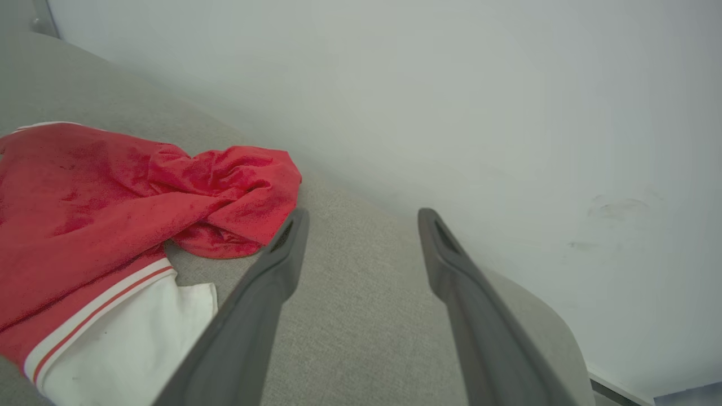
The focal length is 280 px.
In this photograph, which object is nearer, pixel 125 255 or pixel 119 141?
pixel 125 255

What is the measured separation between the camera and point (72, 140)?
262 mm

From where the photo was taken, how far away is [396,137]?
0.516 meters

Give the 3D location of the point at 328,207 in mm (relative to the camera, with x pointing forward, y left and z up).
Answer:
(379, 46, -9)

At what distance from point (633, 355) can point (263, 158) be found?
916 mm

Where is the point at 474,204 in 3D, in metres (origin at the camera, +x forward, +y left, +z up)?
(0.538, -0.221, -0.007)

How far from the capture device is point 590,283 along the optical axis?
21.48 inches

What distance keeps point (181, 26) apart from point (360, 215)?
550 millimetres

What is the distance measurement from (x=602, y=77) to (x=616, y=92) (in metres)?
0.031

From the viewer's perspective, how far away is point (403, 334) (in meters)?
0.285

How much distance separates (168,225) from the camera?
0.244m

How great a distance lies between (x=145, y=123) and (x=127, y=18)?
1.433 feet

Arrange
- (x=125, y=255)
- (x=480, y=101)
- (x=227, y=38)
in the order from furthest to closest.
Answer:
(x=227, y=38), (x=480, y=101), (x=125, y=255)

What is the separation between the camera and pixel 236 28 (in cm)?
50.4

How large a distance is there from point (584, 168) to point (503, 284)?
227mm

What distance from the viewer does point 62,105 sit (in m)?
0.334

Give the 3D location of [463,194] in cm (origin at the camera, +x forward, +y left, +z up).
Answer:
(53.3, -20.0, 1.2)

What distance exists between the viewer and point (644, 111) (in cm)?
36.1

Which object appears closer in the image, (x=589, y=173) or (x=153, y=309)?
(x=153, y=309)

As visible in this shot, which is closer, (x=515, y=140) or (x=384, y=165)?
(x=515, y=140)

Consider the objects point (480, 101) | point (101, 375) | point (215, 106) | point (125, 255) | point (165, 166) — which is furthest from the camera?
point (215, 106)

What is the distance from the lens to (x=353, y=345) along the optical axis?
0.849 ft

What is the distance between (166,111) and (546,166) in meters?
0.609
